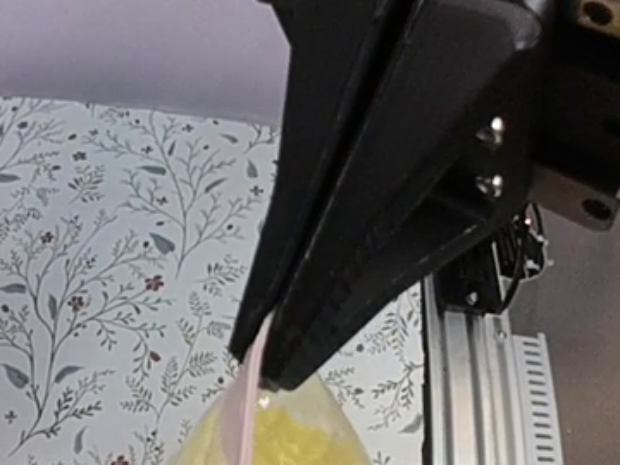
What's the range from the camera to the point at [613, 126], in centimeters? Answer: 11.3
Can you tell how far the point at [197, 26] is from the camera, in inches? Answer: 27.3
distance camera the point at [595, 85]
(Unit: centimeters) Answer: 10.7
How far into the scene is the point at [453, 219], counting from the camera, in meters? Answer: 0.133
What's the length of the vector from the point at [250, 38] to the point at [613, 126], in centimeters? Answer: 64.3
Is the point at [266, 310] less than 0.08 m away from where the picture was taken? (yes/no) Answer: No.
